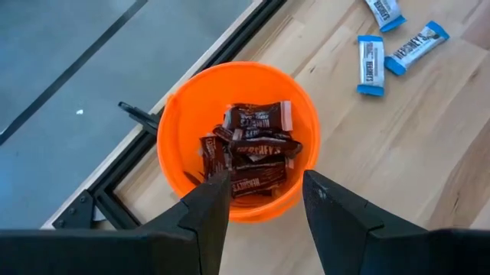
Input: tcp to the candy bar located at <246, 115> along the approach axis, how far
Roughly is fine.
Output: 159 mm
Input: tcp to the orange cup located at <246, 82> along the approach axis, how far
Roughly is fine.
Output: 169 mm
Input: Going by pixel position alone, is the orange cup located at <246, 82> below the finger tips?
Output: no
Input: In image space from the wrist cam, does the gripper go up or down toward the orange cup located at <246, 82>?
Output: up
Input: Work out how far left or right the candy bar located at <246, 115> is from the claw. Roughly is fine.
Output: left by 11 mm
